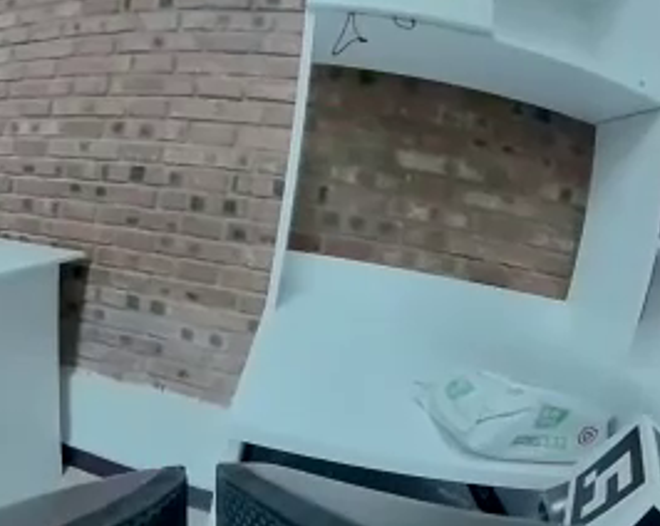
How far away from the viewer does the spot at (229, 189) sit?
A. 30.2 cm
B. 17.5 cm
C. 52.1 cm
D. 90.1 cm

D

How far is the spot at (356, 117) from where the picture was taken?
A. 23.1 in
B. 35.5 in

B

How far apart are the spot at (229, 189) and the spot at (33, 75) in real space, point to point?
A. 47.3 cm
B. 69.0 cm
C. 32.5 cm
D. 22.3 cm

B

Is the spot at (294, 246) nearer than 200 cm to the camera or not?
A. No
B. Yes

B

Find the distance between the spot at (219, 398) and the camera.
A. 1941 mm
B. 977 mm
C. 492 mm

B

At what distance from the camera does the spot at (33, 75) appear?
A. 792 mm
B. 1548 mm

A

